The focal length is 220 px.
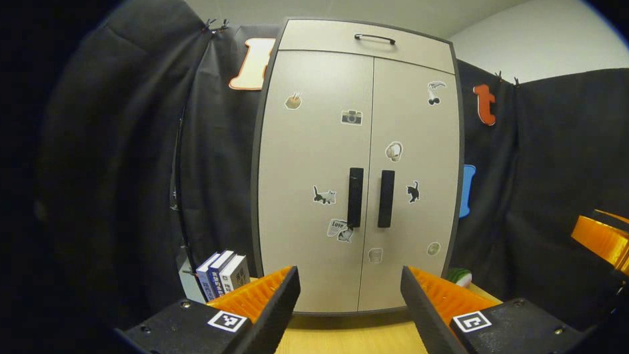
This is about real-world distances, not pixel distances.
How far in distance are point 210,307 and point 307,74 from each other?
1.639 ft

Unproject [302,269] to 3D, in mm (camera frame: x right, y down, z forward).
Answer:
(-36, 251, 472)

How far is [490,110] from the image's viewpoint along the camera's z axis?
814mm

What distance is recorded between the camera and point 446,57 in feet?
1.456

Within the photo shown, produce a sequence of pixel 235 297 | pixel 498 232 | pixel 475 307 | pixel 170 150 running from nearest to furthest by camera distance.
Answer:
1. pixel 475 307
2. pixel 235 297
3. pixel 170 150
4. pixel 498 232

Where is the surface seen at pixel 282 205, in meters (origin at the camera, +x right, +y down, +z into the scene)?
(-0.070, 0.069, 0.458)

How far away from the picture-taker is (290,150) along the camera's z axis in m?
0.451

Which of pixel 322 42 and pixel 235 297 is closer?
pixel 235 297

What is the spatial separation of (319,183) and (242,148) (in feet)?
1.599

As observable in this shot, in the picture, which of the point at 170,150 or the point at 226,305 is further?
the point at 170,150

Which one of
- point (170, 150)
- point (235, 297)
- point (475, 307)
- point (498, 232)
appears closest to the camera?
point (475, 307)

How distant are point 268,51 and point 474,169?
116.5 cm

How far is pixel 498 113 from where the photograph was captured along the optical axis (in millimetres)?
818

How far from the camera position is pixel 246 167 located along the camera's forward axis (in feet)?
2.681

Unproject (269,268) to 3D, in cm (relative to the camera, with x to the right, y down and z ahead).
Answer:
(-11.9, 25.2, 47.5)

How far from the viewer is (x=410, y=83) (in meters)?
0.446

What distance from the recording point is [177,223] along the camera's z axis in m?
0.761

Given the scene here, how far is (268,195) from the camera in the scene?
459 millimetres

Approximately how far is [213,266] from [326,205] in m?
0.401

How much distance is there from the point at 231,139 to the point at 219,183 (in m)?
0.204

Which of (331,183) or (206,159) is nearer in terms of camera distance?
(331,183)

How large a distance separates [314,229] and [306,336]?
1.453 ft

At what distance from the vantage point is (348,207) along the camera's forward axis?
0.440m
